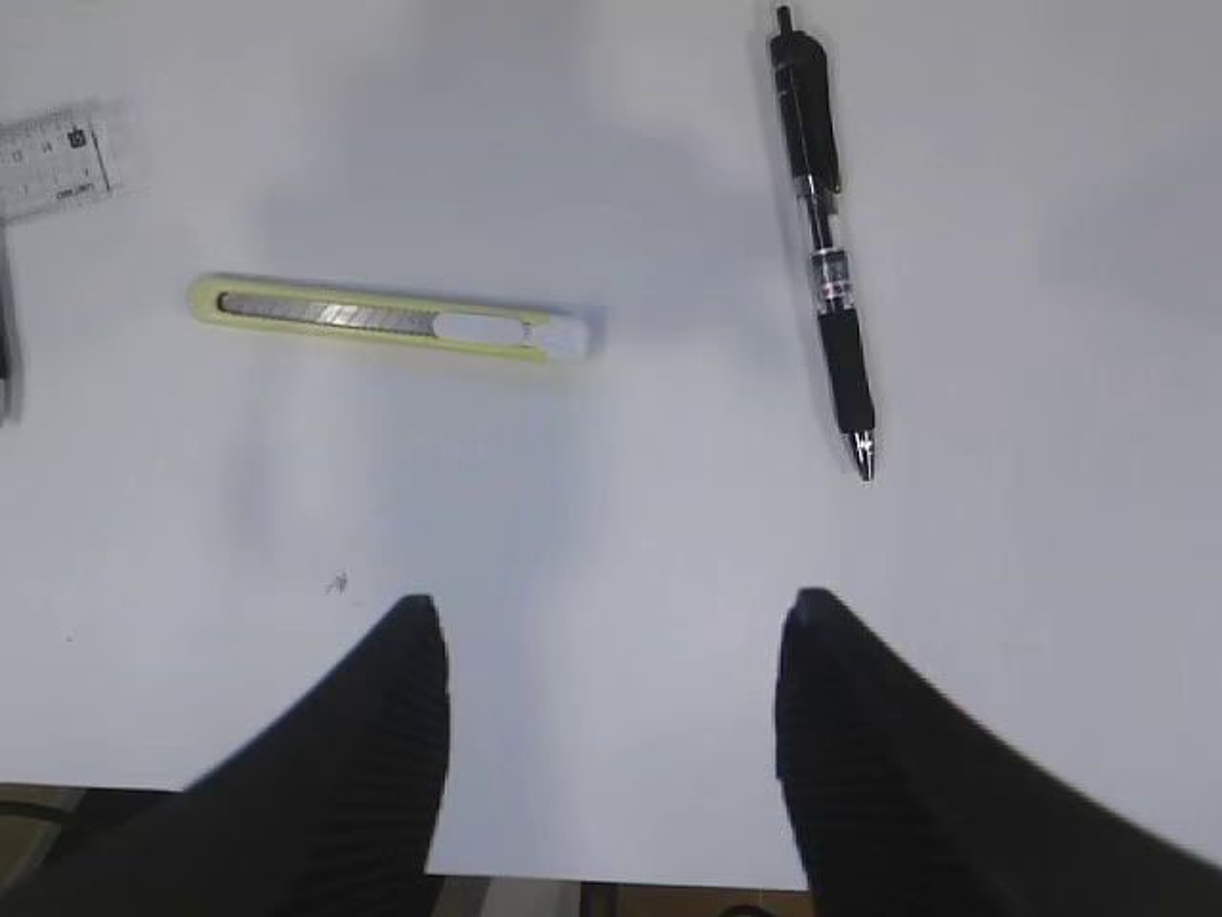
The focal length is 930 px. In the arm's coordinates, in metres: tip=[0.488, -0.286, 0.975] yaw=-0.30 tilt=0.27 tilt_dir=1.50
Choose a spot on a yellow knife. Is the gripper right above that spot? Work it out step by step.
Yellow knife: pixel (392, 321)
Where the gripper would land: (630, 411)
Offset right in the picture ≈ -0.075 m
Offset up in the picture ≈ 0.029 m
Picture right, in the arm's axes = (cos(yaw), sin(yaw)) = (cos(-0.30), sin(-0.30)) = (0.955, -0.296)
Picture up, in the arm's axes = (-sin(yaw), cos(yaw)) = (0.296, 0.955)
Move = offset right × picture right + offset up × picture up = -0.075 × (0.955, -0.296) + 0.029 × (0.296, 0.955) = (-0.063, 0.050) m
Target = tip + move = (0.488, -0.286) + (-0.063, 0.050) = (0.425, -0.236) m
Distance to move = √((-0.063)² + 0.050²) = 0.080 m
Lined up (within 0.02 m)? 0.080 ≥ 0.02, so no
